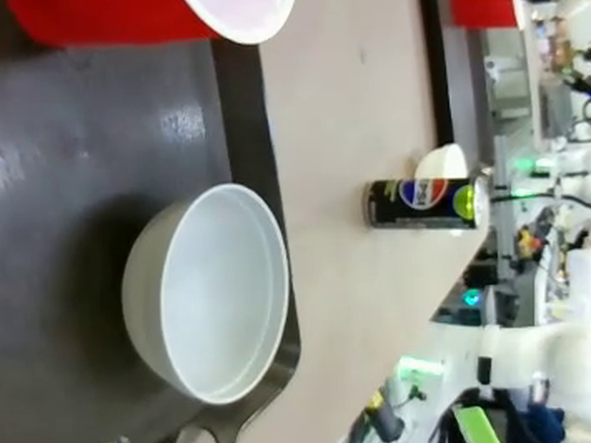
Give the depth of the point at (563,260) relative to the camera. Tell me briefly. -> Looks like 265.3 cm.
Tell me the distance from the camera to the point at (466,75). Tell me briefly. -> The camera is 101.8 cm from the point at (466,75).
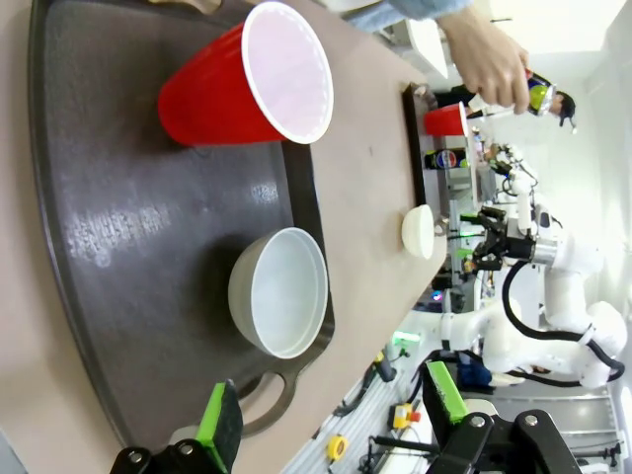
Give the depth of the point at (162,355) relative to the camera. Tell me briefly. -> Looks like 24.5 cm.
Tell me the distance from the camera to the point at (587,30). Tell me briefly. -> The camera is 233.9 cm from the point at (587,30).
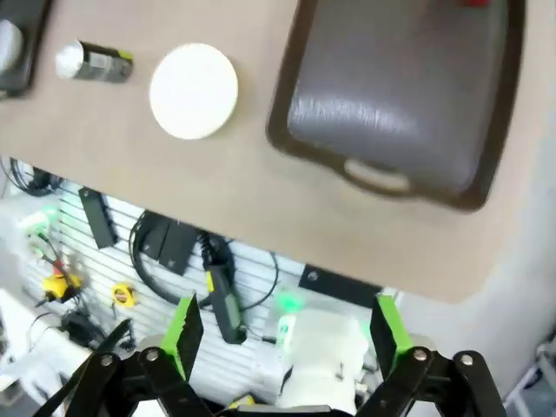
Give the depth of the point at (541,176) relative to the camera. Tell me briefly. -> Looks like 108.7 cm.
Tell me the distance from the camera to the point at (527,148). Tell me briefly. -> The camera is 32.0 cm from the point at (527,148).
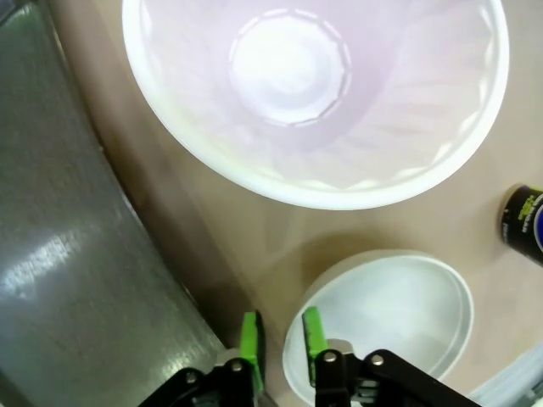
Give the depth of the point at (139,209) relative to the camera. Tell me briefly. -> Looks like 17.0 cm.
Tell me the distance from the camera to the point at (422,298). Tell me briefly. -> The camera is 16.2 cm from the point at (422,298).
